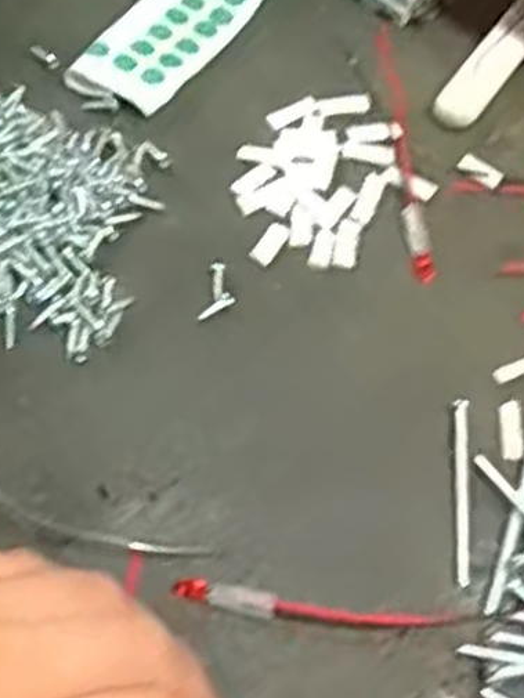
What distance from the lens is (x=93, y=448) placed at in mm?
309

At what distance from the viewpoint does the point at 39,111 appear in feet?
1.21

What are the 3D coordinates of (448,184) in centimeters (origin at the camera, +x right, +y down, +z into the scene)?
(6.9, -6.1, 37.7)

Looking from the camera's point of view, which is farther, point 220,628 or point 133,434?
point 133,434

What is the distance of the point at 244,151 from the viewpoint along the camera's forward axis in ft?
1.22

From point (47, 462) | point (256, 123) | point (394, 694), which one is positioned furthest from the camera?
point (256, 123)

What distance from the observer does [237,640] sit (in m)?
0.28

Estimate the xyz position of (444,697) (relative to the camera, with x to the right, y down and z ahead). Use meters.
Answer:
(0.050, 0.095, 0.276)

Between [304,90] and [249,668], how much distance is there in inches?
8.78

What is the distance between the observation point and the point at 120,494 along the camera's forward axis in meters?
0.30

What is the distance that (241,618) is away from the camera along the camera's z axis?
285 millimetres

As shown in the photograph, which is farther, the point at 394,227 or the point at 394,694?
the point at 394,227

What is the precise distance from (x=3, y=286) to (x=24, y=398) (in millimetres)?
40

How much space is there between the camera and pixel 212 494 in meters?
0.31

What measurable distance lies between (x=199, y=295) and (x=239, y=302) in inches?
0.56

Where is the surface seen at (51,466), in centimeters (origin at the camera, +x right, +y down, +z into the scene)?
(-6.5, 3.7, 30.7)

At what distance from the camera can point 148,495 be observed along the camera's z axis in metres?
0.30

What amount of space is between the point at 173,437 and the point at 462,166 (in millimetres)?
157

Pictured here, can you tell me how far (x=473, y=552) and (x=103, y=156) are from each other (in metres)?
0.19

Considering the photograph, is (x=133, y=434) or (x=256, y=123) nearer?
(x=133, y=434)

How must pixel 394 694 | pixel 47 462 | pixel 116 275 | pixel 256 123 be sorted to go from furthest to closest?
pixel 256 123 → pixel 116 275 → pixel 47 462 → pixel 394 694

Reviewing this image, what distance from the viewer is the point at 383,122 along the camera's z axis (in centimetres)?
38.7

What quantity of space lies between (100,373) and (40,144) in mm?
94
